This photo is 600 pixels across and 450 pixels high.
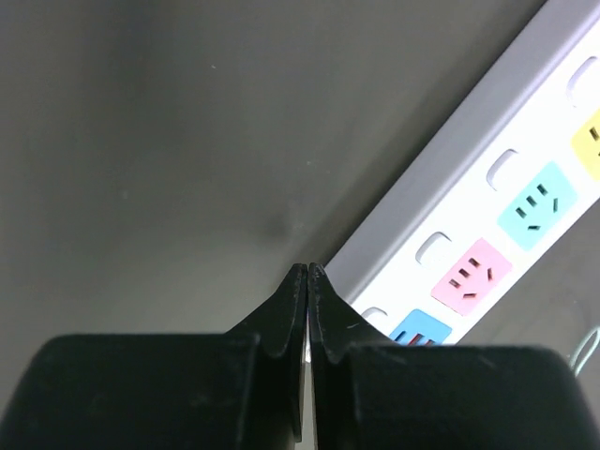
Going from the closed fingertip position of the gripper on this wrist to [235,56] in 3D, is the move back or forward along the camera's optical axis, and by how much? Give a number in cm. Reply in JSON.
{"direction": "back", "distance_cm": 2.6}

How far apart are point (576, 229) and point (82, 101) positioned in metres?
0.238

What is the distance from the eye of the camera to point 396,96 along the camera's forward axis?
0.147 meters

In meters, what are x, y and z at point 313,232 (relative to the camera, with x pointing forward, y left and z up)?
(0.165, -0.004, -0.003)

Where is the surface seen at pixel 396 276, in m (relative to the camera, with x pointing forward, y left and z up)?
(0.151, -0.038, -0.021)

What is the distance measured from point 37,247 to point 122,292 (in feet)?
0.115

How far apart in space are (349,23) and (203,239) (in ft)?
0.324

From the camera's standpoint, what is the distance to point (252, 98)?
13.1cm

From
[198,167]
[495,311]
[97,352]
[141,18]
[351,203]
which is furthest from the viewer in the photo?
[495,311]

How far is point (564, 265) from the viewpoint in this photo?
20.9 centimetres

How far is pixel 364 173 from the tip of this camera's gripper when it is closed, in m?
0.050

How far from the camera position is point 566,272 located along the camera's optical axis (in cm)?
21.2

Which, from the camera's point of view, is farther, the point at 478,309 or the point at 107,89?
the point at 478,309

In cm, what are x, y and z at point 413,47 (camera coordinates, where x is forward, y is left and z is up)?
(14.0, -4.2, 6.9)

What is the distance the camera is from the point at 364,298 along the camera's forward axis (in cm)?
15.1

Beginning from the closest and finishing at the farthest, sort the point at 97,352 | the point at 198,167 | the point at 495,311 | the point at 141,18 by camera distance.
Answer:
the point at 97,352 → the point at 141,18 → the point at 198,167 → the point at 495,311

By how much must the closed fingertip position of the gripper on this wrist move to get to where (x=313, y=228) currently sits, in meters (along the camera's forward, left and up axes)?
(0.015, -0.003, 0.018)

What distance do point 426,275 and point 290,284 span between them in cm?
7.0

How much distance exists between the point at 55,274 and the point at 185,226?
5.2 cm

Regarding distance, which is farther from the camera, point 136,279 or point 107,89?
point 136,279

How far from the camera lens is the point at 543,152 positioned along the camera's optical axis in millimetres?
146

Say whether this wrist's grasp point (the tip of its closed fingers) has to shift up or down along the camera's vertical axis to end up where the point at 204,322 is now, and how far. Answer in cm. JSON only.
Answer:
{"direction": "down", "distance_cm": 2.6}

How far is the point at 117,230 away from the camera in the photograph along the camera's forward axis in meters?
0.138

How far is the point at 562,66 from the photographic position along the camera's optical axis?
129mm

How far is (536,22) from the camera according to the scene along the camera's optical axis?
0.450ft

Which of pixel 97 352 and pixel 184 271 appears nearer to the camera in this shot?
pixel 97 352

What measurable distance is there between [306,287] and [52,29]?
0.353ft
